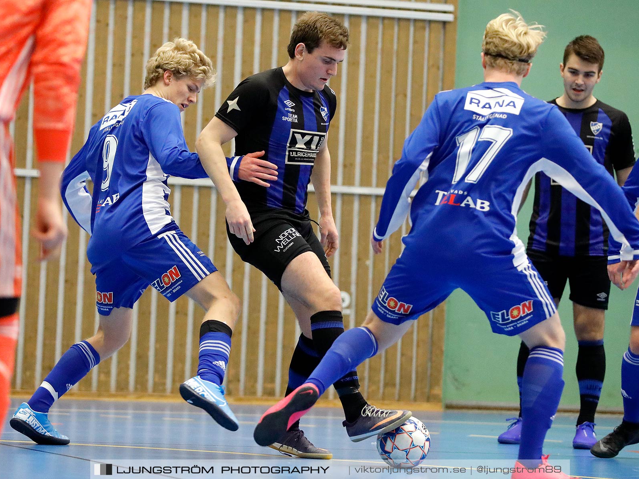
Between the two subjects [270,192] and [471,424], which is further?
[471,424]

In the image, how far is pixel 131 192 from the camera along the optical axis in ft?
22.0

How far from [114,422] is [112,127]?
10.1 feet

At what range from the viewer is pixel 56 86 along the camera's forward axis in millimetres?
2935

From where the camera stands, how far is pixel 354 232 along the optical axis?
1515cm

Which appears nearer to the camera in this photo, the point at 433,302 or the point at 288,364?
the point at 433,302

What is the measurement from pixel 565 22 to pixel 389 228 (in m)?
10.4

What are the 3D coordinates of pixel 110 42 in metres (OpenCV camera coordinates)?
(-2.07, -1.95, 14.88)

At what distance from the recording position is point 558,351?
5213mm

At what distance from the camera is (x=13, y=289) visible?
3002 mm

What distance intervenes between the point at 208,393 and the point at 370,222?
978cm

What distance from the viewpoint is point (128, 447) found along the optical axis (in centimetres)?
707

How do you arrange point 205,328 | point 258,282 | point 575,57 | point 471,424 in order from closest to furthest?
1. point 205,328
2. point 575,57
3. point 471,424
4. point 258,282

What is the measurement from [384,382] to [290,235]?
854 cm

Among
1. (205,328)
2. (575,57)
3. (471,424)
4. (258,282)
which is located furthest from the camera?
(258,282)

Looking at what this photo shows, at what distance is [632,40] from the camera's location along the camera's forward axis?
15.7m

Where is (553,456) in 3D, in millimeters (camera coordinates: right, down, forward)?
(1168, 1083, 7500)

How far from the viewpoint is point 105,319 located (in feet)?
24.6

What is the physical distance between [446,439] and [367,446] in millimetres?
1188

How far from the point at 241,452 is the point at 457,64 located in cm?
909

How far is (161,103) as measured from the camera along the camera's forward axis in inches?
271

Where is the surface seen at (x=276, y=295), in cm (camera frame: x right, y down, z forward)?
(-42, 55, 1494)

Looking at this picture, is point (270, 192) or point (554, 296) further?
point (554, 296)
